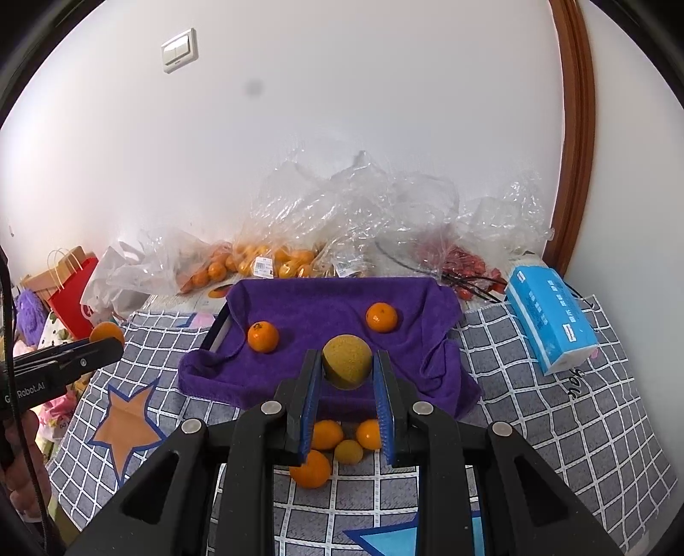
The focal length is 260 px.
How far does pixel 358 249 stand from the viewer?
409 mm

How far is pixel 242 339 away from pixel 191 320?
5.37 inches

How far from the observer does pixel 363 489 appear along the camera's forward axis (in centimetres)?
20.3

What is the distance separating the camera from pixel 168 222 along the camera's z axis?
536 millimetres

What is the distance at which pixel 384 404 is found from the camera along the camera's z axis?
0.261 feet

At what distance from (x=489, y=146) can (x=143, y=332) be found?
0.753 meters

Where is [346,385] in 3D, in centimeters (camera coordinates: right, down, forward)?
(-0.1, 4.2, 11.1)

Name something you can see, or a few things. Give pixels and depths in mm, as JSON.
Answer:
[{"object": "checked grey cloth", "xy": [534, 406], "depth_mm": 227}, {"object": "small yellow-green round fruit", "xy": [347, 362], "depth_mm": 112}]

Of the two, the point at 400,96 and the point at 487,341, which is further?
the point at 400,96

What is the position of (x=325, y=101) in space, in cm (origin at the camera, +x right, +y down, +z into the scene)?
(-3.9, -33.4, 37.5)

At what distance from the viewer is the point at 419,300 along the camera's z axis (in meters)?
0.373

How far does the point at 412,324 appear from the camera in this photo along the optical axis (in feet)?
1.179

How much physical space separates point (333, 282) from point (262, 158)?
0.286m

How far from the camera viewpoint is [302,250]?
0.479m

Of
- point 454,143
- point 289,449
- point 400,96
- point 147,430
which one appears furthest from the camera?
point 454,143

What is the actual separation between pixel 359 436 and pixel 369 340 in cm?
13.5

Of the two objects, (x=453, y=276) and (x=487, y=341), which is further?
(x=453, y=276)

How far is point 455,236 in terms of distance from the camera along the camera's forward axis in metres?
0.449
